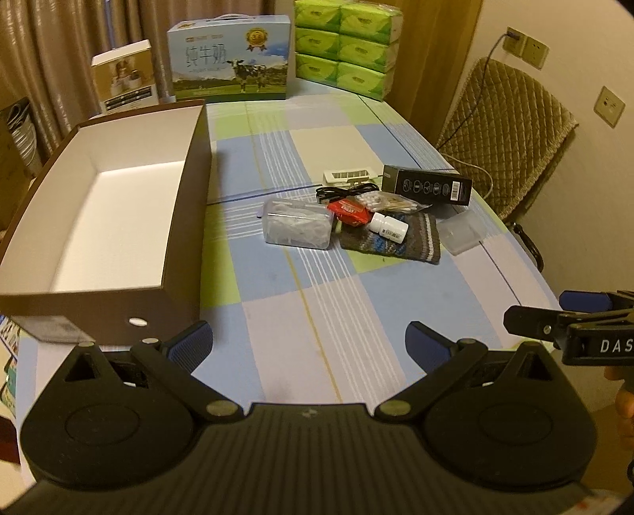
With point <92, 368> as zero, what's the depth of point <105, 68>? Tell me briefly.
The depth gap between point <92, 368> and the farther point <105, 68> is 33.4 cm.

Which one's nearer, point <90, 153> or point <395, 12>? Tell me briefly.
In the depth comparison of point <90, 153> and point <395, 12>, the closer one is point <90, 153>.

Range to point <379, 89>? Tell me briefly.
Seen from the camera, point <379, 89> lies at a depth of 66.0 cm.

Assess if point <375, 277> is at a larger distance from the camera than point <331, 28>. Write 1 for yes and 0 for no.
0

